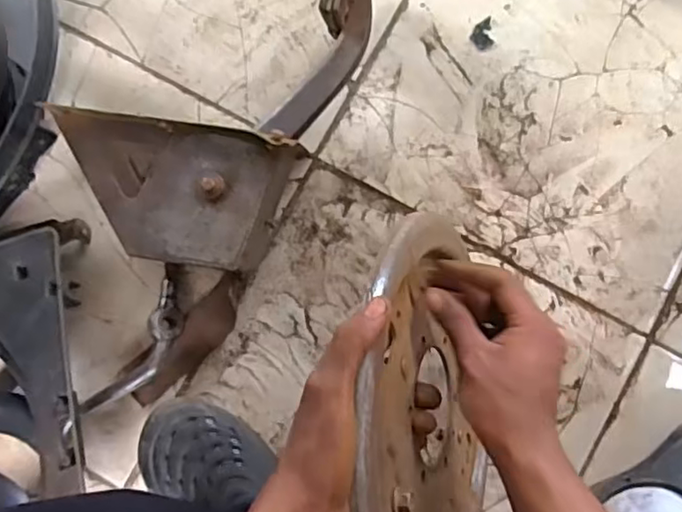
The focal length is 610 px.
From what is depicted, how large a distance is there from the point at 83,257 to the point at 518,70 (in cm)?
51.7

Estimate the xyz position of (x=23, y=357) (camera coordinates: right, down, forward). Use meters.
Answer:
(-0.310, 0.100, 0.649)

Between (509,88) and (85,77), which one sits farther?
(85,77)

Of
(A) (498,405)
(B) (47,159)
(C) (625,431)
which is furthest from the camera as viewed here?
(B) (47,159)

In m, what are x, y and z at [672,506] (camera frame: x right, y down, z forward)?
(0.284, 0.214, 0.499)

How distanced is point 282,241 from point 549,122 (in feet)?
1.04

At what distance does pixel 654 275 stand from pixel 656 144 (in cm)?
14.1

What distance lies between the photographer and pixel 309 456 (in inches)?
13.18

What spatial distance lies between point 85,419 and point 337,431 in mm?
437

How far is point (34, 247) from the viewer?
66.0cm

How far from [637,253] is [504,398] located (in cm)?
32.3

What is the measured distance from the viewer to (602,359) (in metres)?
0.62

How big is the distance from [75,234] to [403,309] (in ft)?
1.34

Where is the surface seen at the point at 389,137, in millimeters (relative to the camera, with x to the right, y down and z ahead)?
(56, -130, 667)

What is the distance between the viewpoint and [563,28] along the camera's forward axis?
0.65 m

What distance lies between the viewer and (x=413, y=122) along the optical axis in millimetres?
665

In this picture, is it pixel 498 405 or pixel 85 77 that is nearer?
pixel 498 405

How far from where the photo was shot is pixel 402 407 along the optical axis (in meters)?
0.43

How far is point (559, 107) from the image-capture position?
643 mm

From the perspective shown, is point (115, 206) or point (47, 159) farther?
point (47, 159)

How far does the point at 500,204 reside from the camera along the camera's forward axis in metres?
0.65

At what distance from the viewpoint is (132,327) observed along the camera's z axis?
69.0 cm

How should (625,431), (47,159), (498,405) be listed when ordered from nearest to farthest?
(498,405), (625,431), (47,159)
